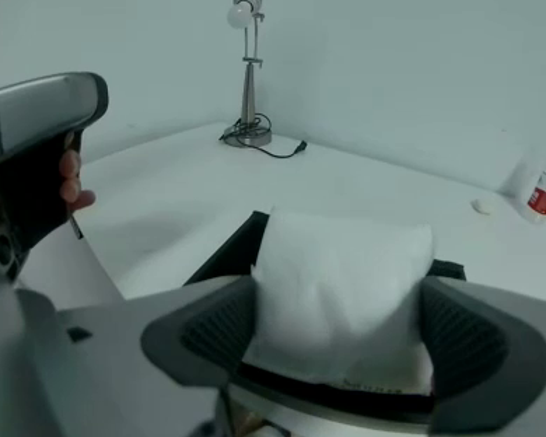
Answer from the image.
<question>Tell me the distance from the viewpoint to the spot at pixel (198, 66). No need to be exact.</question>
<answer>671 mm</answer>
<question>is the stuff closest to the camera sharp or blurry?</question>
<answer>a bit blurry</answer>
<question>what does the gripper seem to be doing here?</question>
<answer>it seems to be picking up or placing a soft white packet.</answer>
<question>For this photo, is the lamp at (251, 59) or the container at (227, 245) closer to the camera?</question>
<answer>the container</answer>
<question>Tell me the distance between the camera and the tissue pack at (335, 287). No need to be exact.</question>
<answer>84 mm</answer>
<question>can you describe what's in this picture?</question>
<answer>a gripper with two dark padded fingers is around a soft white packet, over a white table with something flat and black underneath. a small metal lamp with its cord and plug sits near the wall, and part of a red and white item shows at the right edge. on the left, a hand is holding a grey and black device.</answer>
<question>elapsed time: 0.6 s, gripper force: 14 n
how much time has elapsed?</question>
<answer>0.6 s</answer>
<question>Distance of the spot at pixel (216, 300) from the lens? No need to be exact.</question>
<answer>76 mm</answer>
